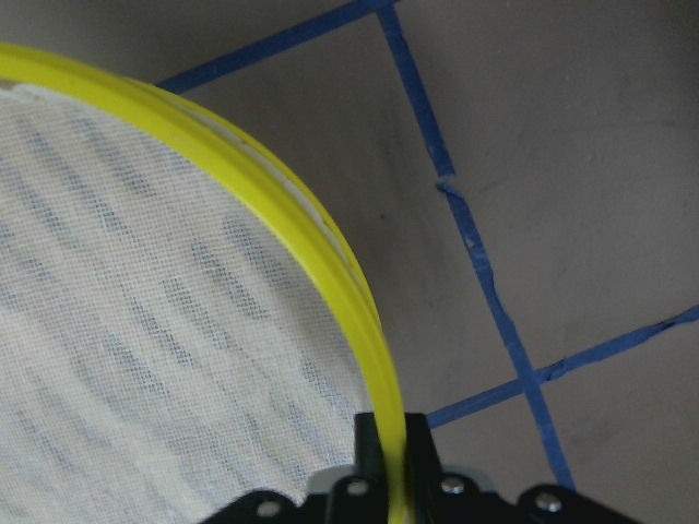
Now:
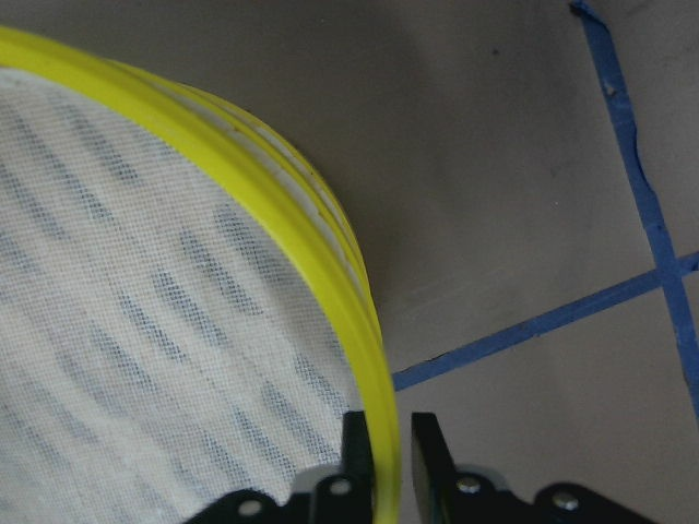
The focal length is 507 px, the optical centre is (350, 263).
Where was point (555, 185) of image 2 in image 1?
[433, 313]
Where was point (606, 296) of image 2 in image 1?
[480, 400]
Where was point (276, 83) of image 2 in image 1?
hidden
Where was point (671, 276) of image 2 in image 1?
[530, 384]
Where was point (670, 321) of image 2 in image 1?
[533, 420]
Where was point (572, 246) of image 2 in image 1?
[450, 360]
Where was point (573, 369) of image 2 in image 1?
[458, 459]
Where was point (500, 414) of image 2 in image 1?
hidden
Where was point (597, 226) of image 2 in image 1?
[469, 345]
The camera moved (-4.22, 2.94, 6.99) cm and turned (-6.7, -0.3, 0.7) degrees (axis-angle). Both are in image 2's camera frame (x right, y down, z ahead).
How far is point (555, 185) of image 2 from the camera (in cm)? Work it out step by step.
Same point in image 1: (433, 313)
Lens distortion: small
Corrected for the turn = (433, 313) rotated by (6.7, 0.3, -0.7) degrees = (436, 253)
Shift in x = 436 - 555 = -119 px
Pixels from centre = 436 - 350 = 86 px
Depth = (focal length * move right - pixels from centre * move ahead) / shift = (507 * (-4.22) - 86 * 6.99) / (-119) = (-2139.54 - 601.14) / (-119) = -2740.68 / (-119) = 23.0 cm
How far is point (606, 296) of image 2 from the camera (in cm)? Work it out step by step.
Same point in image 1: (480, 400)
Lens distortion: small
Corrected for the turn = (480, 400) rotated by (6.7, 0.3, -0.7) degrees = (481, 337)
Shift in x = 481 - 606 = -125 px
Pixels from centre = 481 - 350 = 131 px
Depth = (focal length * move right - pixels from centre * move ahead) / shift = (507 * (-4.22) - 131 * 6.99) / (-125) = (-2139.54 - 915.69) / (-125) = -3055.23 / (-125) = 24.4 cm
